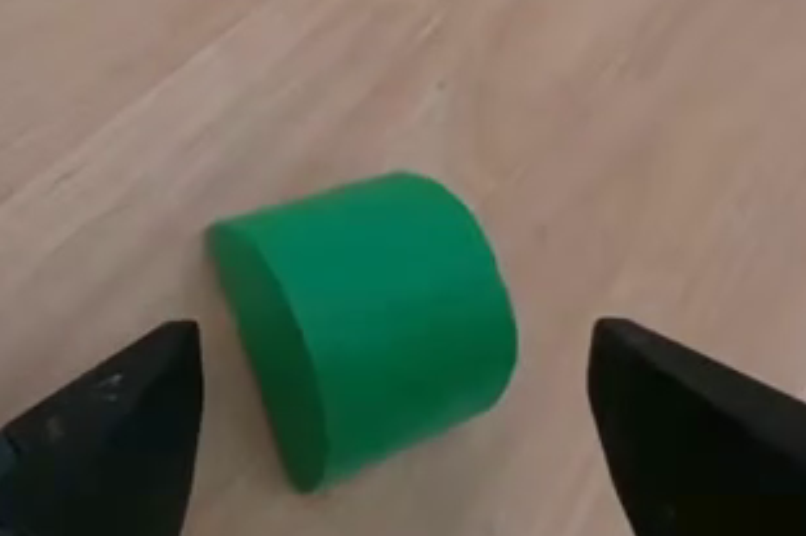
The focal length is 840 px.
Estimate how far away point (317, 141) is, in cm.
12.5
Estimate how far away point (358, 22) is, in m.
0.133
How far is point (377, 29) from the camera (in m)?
0.135
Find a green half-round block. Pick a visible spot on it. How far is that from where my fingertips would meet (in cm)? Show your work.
Where the fingertips would meet: pixel (387, 370), depth ≈ 11.0 cm
Green half-round block: pixel (366, 324), depth ≈ 10.0 cm
Forward = object depth - fingertip depth = 10.0 - 11.0 = -1.0 cm
Right of the fingertips ≈ -0.3 cm
Down from the fingertips ≈ -0.7 cm
Total distance = √(forward² + right² + down²) = √((-1.0)² + (-0.3)² + (-0.7)²) = 1.3 cm
